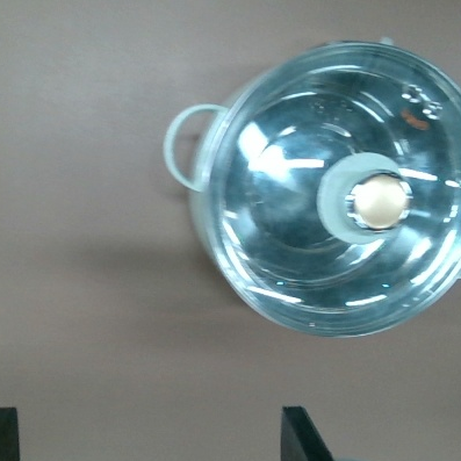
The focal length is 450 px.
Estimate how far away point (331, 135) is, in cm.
43.9
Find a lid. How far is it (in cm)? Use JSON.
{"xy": [346, 203], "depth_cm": 31.6}
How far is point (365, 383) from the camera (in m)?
0.551
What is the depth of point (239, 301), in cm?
52.4
